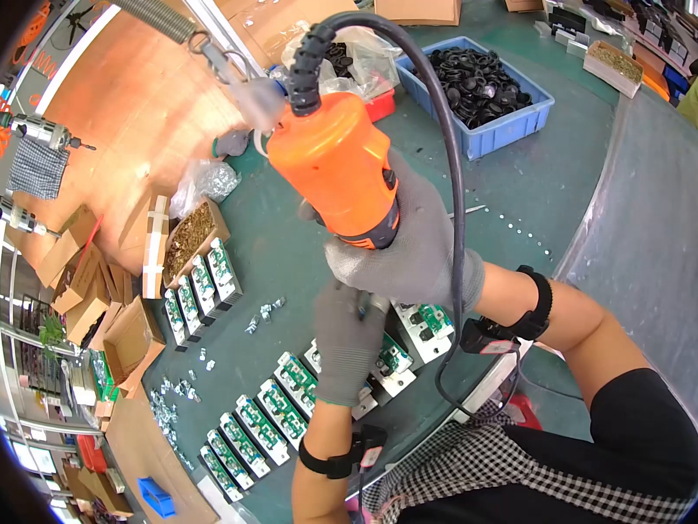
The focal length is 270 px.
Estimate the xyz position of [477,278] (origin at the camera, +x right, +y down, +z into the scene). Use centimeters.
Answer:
(9.0, 1.3, 17.4)

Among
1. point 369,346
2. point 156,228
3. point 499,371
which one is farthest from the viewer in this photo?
point 156,228

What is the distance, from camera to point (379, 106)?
460 millimetres

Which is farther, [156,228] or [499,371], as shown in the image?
[156,228]

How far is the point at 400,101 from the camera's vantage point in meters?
0.507

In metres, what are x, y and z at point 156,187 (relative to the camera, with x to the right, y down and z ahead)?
(-0.590, -0.214, 0.637)

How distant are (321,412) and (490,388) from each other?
27.0 centimetres

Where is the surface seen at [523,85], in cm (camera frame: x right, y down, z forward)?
(31.9, -32.9, 34.0)

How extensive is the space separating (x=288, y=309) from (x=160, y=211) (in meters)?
0.414

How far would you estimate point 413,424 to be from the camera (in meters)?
0.327

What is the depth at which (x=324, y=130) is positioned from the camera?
0.273 feet

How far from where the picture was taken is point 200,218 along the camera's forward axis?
23.26 inches

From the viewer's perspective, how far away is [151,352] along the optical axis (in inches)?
20.27

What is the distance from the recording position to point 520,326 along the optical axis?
0.197 m

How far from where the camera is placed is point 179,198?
53.8 cm

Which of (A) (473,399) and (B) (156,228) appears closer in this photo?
(A) (473,399)

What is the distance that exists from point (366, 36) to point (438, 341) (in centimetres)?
60.3

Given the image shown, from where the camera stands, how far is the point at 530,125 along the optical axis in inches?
14.05

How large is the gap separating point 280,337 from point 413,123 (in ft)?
1.576

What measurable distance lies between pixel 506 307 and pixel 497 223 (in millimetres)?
225

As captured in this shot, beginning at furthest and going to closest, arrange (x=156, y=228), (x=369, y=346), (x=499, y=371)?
(x=156, y=228), (x=499, y=371), (x=369, y=346)

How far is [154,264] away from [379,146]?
642mm
